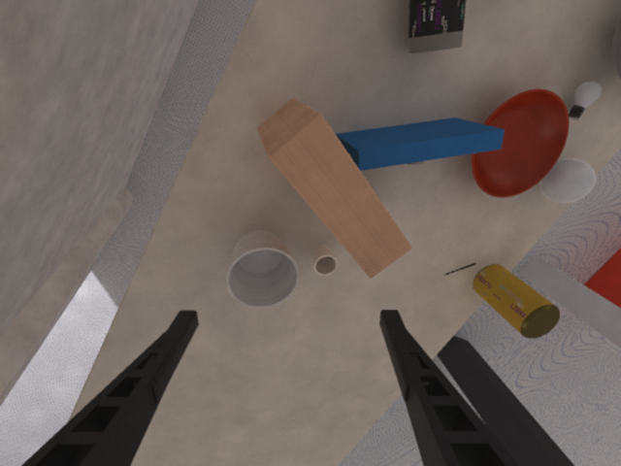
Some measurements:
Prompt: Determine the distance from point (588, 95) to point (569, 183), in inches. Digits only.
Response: 4.7

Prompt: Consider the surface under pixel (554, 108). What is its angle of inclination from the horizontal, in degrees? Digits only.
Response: 57

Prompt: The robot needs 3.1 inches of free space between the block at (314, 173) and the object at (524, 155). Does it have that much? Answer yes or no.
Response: yes

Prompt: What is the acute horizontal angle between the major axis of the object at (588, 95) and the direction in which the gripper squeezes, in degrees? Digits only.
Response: 74

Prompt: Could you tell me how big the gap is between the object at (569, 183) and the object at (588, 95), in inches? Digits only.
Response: 2.1

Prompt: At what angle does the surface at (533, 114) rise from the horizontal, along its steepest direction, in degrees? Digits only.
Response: 37

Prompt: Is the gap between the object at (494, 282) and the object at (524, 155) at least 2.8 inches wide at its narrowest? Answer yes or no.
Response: yes

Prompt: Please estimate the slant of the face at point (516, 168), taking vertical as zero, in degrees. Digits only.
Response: 54

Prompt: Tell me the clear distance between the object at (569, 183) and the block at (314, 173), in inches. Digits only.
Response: 10.8

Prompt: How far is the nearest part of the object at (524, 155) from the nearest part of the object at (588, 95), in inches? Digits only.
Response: 1.1

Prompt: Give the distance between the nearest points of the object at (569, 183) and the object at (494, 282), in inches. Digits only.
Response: 5.3

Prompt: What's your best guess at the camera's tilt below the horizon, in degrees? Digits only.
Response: 60

